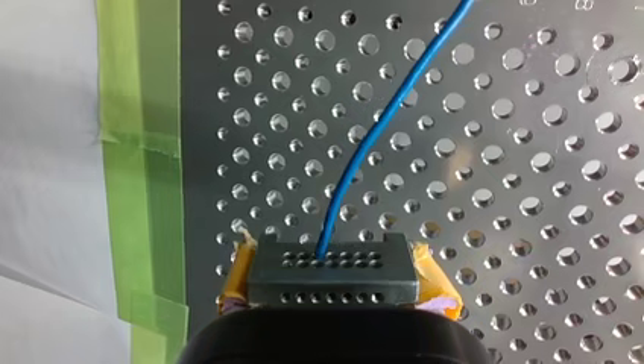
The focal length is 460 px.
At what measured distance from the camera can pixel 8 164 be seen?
0.29 metres

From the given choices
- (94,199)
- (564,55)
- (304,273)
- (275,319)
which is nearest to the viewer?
(275,319)

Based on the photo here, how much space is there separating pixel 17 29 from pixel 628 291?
335 mm

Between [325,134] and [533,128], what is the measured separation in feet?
0.30

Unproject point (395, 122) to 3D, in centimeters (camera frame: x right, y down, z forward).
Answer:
(3.2, -3.3, 20.7)

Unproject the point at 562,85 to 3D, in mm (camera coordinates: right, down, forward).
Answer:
(95, -44, 183)

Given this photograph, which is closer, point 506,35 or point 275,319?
point 275,319

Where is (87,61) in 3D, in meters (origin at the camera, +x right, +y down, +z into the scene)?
(-0.126, -0.071, 0.245)

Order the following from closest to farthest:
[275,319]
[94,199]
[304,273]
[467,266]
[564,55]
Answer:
[275,319] → [304,273] → [564,55] → [467,266] → [94,199]

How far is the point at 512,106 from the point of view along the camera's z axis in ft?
0.62

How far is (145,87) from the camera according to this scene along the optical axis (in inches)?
9.43

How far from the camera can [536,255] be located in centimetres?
20.6

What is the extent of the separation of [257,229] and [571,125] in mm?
156

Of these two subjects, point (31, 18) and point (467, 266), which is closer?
point (467, 266)

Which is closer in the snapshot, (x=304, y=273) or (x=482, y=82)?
(x=304, y=273)

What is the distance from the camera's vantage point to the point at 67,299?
0.31 meters

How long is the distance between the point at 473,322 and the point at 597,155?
95 mm

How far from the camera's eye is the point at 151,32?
0.23 m

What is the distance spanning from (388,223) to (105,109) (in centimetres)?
16.5

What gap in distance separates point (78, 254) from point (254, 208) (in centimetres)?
13.2

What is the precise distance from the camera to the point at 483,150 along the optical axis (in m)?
0.20

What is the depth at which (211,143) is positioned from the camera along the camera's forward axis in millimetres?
238

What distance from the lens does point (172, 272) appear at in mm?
273
